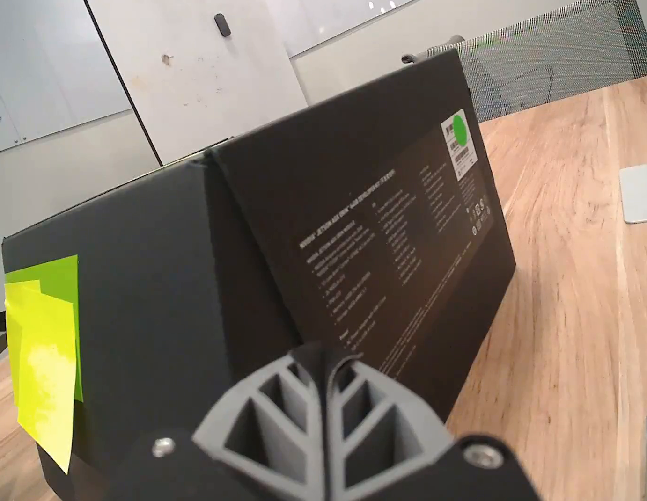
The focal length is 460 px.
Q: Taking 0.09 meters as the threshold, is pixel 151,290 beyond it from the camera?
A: yes
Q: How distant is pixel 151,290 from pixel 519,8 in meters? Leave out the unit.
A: 2.66
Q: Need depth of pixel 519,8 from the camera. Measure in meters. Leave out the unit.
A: 2.22
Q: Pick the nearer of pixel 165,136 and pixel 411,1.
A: pixel 165,136
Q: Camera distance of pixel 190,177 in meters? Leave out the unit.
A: 0.13
